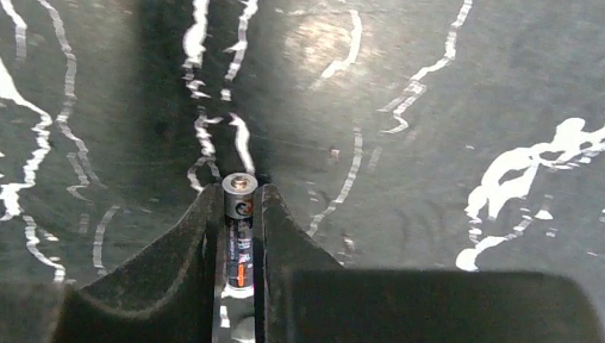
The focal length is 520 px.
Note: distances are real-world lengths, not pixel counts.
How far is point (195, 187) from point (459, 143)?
3.08 inches

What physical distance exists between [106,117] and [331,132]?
6.1 cm

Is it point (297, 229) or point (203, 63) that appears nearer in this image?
point (297, 229)

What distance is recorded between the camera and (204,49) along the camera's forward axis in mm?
126

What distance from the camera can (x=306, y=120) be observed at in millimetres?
143

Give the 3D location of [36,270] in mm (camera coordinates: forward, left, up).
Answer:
(160, 85, -32)

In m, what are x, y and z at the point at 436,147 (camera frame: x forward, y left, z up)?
(0.154, -0.039, 0.007)

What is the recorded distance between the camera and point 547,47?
0.460 feet

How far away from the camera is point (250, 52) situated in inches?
5.07

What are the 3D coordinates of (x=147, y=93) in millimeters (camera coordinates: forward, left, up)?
(131, 41, 20)

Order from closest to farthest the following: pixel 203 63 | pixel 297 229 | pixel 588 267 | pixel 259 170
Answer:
1. pixel 297 229
2. pixel 203 63
3. pixel 259 170
4. pixel 588 267

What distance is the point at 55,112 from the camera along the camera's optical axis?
0.426 ft

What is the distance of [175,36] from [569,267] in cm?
16.0

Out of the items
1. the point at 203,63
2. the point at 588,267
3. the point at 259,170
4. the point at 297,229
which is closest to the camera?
the point at 297,229

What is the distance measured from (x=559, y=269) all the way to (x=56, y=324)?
194mm

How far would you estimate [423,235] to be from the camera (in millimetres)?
174

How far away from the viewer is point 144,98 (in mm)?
131

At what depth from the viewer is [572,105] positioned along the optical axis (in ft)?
0.500

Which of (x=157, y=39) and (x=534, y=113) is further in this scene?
(x=534, y=113)

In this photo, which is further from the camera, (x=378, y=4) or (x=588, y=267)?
(x=588, y=267)

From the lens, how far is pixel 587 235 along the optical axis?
18.6 cm

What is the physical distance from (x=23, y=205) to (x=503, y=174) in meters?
0.144
